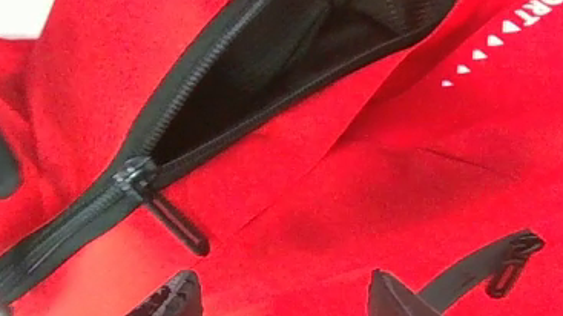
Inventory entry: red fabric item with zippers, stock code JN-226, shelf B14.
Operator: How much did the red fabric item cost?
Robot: The photo doesn't show what the red item cost.
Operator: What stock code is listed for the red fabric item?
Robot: JN-226
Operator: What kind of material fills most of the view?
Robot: Red fabric
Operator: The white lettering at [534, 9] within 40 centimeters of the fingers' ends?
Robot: Yes
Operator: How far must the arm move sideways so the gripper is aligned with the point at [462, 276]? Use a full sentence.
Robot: The TCP must translate sideways to align with the point at [462, 276], by 7.2 centimeters right.
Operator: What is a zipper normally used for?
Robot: Opening and closing fabric items
